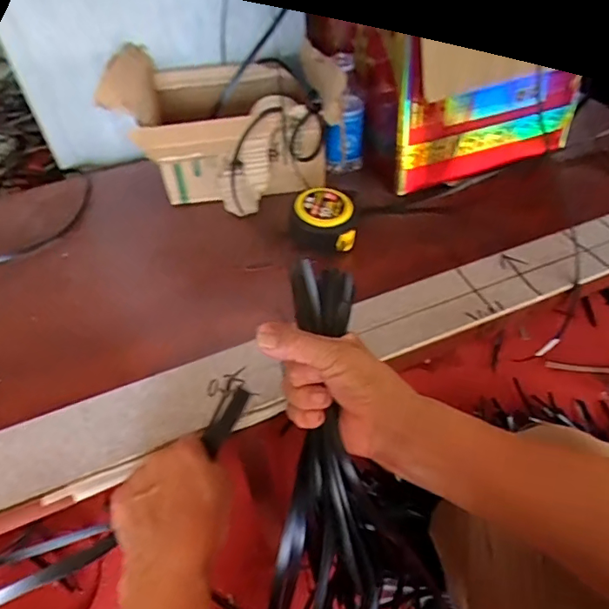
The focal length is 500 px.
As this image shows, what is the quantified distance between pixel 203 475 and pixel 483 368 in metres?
0.78

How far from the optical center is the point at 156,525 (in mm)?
345

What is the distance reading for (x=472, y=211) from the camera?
700 mm

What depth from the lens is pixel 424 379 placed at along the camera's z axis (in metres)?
1.05

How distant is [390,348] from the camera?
1.707ft

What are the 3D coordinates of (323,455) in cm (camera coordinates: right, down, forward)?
(1.5, 11.9, 39.2)

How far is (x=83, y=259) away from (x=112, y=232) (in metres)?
0.06

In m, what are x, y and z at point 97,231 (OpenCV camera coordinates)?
(-0.290, -0.101, 0.697)

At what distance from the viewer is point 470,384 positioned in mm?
1030

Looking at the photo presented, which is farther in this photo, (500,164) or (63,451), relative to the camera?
(500,164)

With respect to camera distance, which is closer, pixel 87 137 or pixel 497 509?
pixel 497 509

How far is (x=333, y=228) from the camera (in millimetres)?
599

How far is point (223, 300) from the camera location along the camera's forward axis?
61.6 cm

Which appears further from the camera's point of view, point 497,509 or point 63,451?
point 63,451

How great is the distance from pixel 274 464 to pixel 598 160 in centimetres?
68.1

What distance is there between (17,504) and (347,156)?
0.60m

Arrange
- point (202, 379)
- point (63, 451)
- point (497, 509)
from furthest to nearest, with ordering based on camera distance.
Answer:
point (202, 379)
point (63, 451)
point (497, 509)

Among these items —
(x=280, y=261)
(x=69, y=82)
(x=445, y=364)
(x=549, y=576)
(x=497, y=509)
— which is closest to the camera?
(x=497, y=509)

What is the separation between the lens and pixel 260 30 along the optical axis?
75.6 centimetres

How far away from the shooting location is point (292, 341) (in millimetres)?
362

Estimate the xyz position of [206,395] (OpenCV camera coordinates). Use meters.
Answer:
(-0.096, 0.089, 0.490)

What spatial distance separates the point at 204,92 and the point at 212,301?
343 mm

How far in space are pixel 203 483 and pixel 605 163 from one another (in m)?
0.79
